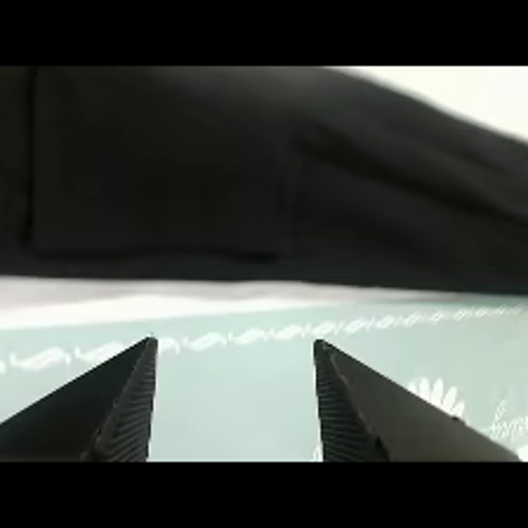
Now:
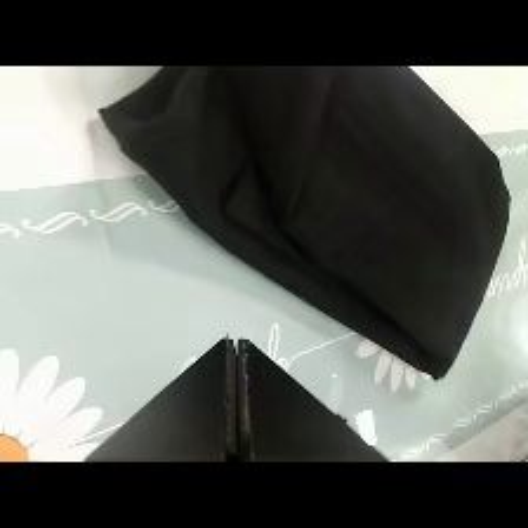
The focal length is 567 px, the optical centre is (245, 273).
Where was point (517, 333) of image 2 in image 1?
out of view
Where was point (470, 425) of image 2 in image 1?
out of view
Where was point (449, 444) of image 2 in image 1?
out of view
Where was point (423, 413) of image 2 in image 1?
out of view
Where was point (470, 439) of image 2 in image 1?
out of view
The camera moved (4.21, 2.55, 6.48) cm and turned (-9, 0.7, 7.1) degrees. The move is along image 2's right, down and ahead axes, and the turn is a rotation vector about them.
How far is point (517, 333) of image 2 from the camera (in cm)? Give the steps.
Same point in image 1: out of view, so can't triangulate
Depth: about 53.9 cm
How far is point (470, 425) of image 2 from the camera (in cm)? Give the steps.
Same point in image 1: out of view, so can't triangulate
Depth: about 49.5 cm
